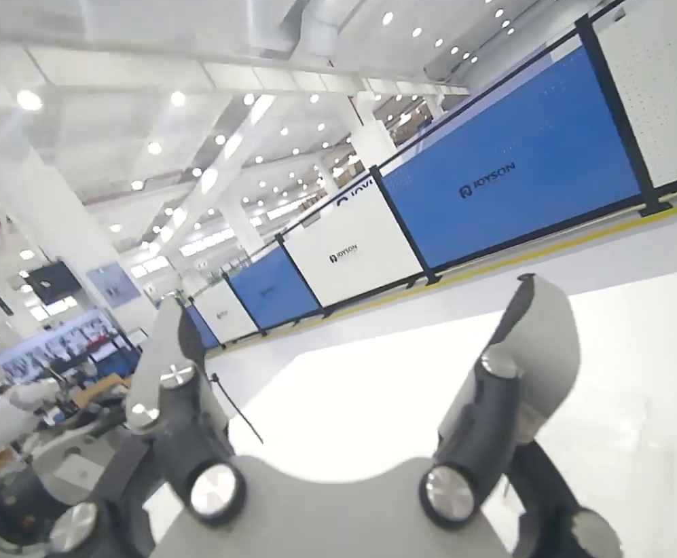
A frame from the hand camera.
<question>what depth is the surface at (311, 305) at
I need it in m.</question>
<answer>3.42 metres.</answer>
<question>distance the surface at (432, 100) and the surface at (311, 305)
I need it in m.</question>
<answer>6.14 metres.</answer>
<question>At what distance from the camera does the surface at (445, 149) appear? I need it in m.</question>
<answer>2.14 metres.</answer>
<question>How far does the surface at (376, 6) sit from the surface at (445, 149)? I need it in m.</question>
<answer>5.53 metres.</answer>
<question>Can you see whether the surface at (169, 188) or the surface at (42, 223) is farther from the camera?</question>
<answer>The surface at (169, 188).</answer>
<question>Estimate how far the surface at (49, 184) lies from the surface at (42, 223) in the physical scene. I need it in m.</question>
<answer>0.65 metres.</answer>
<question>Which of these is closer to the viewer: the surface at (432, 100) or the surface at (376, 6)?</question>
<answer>The surface at (376, 6).</answer>
